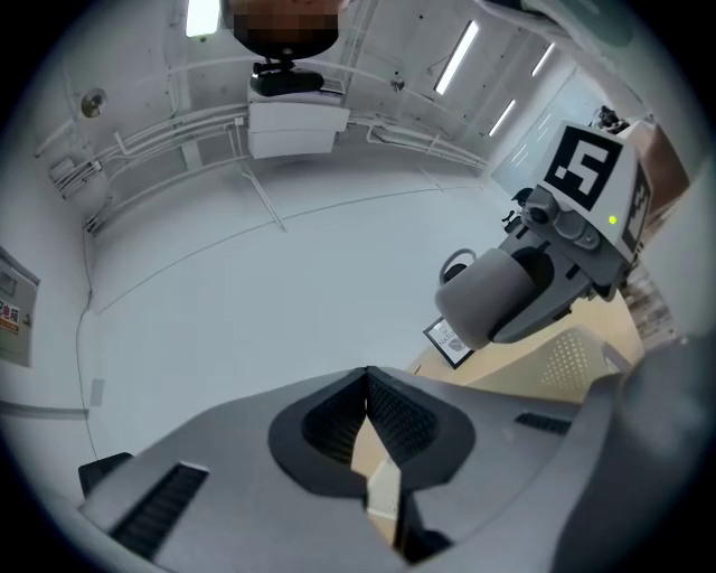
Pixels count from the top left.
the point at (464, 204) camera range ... 90.7 inches
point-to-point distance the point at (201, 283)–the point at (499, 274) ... 48.8 inches
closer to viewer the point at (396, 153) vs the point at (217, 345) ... The point at (217, 345)
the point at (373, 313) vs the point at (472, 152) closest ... The point at (373, 313)
